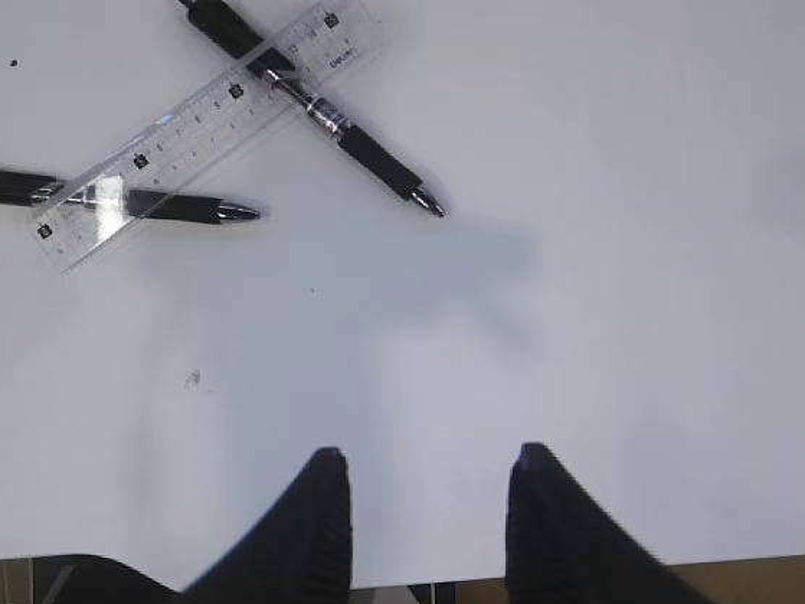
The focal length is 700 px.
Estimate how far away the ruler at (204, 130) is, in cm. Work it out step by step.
Actual size: about 2.8 cm
Opposite edges: (183, 101), (224, 156)
Size in pixels = sqrt((224 - 183)^2 + (156 - 101)^2) = 69 px
Distance = focal length * actual size / size in pixels = 700 * 2.8 / 69 = 28.4 cm
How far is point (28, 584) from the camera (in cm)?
105.4
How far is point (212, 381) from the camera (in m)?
0.309
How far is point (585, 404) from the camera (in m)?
0.304
